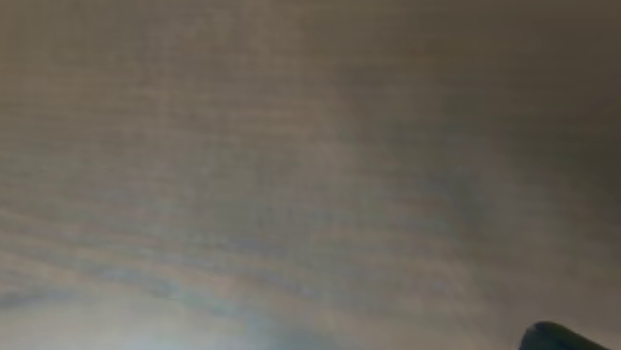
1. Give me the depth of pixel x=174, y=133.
10.0 inches
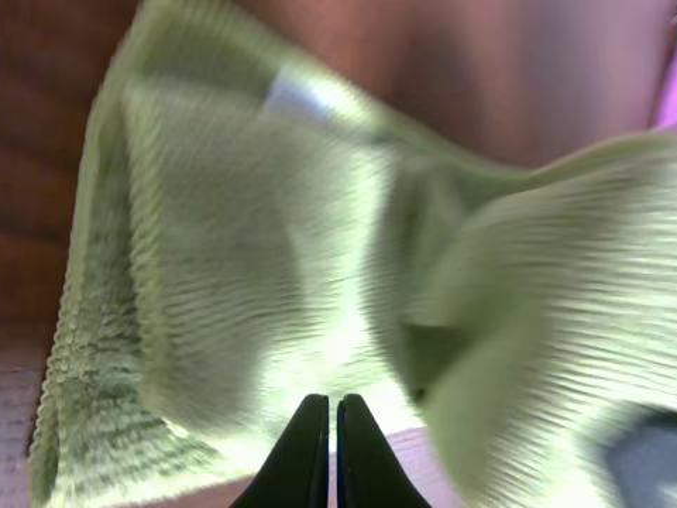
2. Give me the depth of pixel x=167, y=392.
4.4 inches
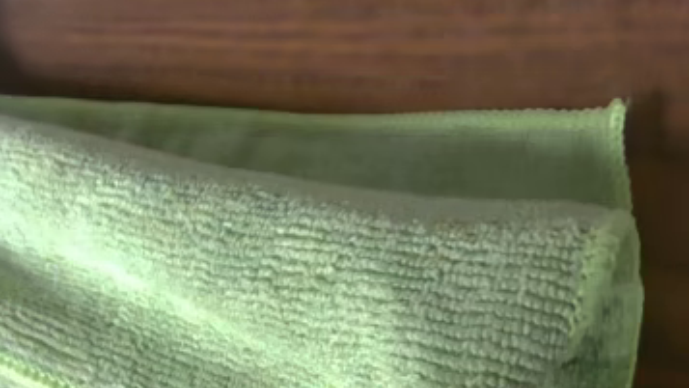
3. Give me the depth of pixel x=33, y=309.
7.8 inches
